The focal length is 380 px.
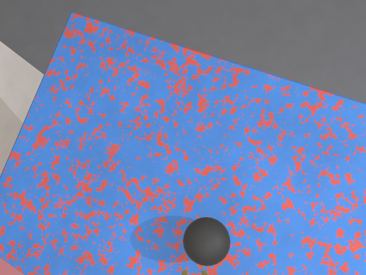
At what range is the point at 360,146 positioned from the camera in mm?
367

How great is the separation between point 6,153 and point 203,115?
0.69 metres

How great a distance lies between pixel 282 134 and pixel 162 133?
120 mm

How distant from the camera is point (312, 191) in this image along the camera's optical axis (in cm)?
36.3

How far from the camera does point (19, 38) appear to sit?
46.31 inches

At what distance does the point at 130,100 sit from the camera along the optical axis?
0.39m

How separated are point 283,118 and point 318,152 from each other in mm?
47

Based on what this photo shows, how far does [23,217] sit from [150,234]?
0.434 feet

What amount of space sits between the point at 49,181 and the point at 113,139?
0.08 metres

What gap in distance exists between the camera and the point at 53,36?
1168 millimetres

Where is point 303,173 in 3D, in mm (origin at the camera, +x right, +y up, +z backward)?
(117, -35, -367)

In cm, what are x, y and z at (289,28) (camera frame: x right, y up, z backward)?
(31.3, 32.1, -111.4)

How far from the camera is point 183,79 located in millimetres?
393

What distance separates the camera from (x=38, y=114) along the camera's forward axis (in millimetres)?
398

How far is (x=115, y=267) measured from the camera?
36.5cm

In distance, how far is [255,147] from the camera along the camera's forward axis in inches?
14.75

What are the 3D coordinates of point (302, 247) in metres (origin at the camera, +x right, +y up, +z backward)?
(0.112, -0.103, -0.356)
